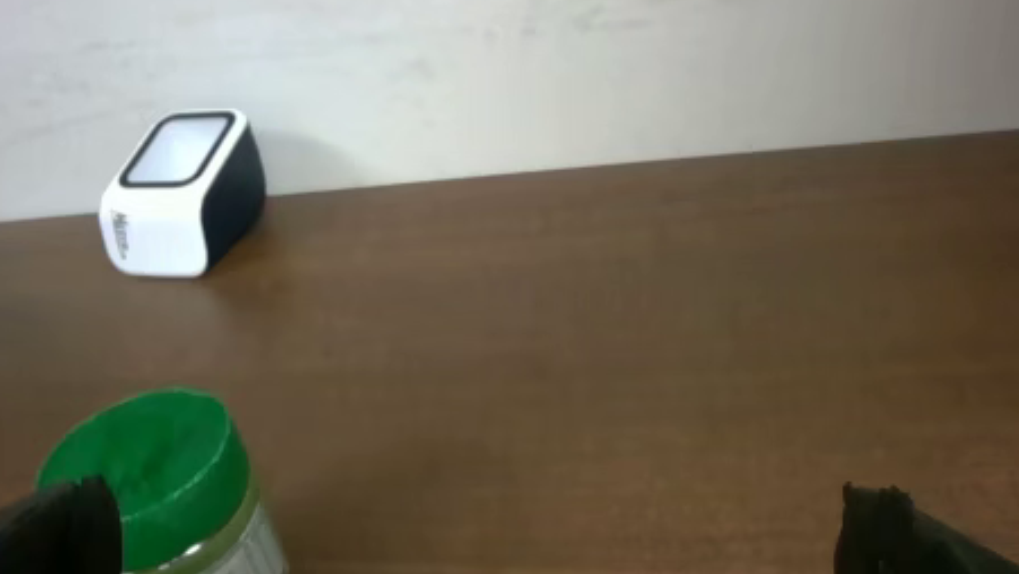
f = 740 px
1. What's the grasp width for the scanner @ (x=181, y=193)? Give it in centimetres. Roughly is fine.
12 centimetres.
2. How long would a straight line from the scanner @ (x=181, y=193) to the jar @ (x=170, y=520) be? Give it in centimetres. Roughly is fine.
33 centimetres.
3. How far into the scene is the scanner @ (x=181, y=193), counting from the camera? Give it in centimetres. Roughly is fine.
52 centimetres.
